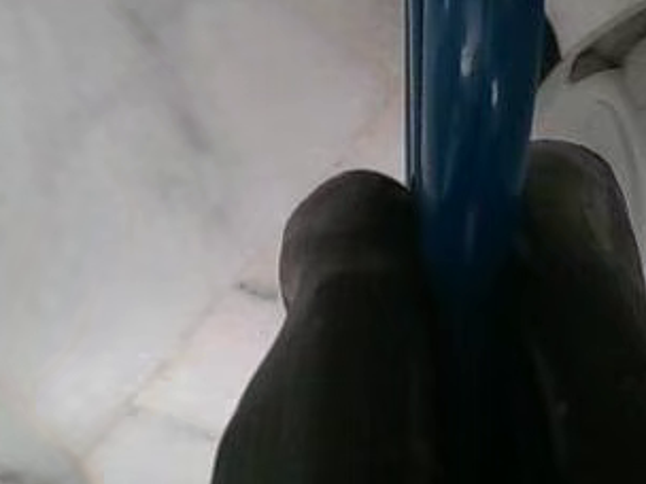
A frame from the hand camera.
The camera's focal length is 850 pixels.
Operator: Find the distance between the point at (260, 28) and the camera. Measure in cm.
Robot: About 59.5 cm.
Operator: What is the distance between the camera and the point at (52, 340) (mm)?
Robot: About 688 mm.
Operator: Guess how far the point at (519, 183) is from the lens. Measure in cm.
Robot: About 7.2 cm.
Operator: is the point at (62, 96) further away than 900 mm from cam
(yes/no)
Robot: No.
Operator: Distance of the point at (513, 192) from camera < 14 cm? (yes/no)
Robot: Yes.
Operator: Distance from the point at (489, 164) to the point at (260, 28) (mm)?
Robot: About 547 mm.
